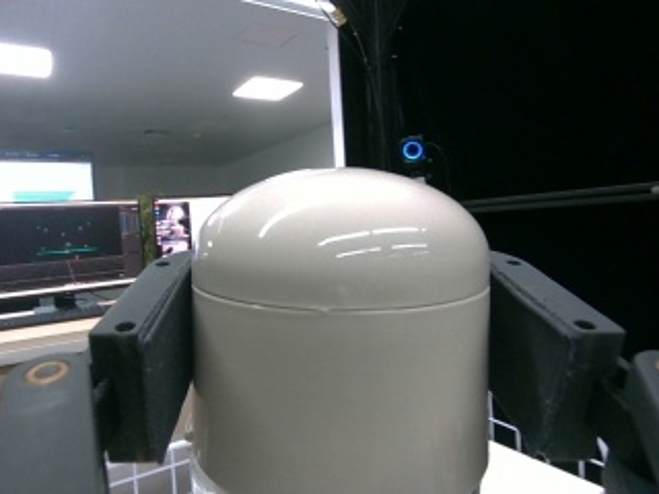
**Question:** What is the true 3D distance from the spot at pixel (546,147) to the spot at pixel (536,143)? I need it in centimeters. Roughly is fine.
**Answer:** That's roughly 3 cm.

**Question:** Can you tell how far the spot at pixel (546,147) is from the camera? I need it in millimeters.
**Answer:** It's 1135 mm away.

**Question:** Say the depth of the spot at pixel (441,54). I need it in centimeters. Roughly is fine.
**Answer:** 135 cm or so.

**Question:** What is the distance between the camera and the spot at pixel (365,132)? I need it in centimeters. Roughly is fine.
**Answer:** Maybe 147 cm.

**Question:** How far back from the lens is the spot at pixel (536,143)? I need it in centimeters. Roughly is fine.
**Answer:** Approximately 116 cm.

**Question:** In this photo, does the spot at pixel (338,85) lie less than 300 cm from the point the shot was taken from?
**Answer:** yep

